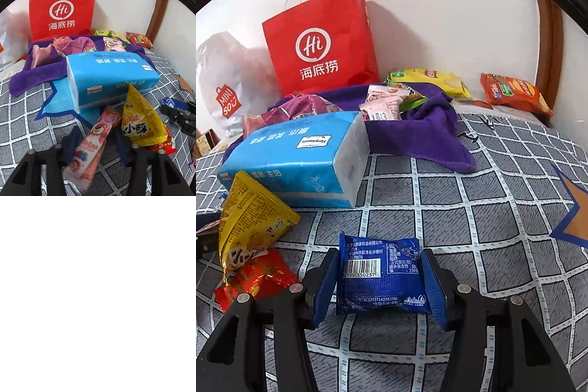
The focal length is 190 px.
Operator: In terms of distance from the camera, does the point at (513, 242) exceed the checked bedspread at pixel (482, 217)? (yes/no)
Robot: no
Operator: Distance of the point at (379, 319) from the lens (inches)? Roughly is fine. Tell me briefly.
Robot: I'd say 4 inches.
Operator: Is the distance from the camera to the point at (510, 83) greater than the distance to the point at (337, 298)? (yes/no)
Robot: yes
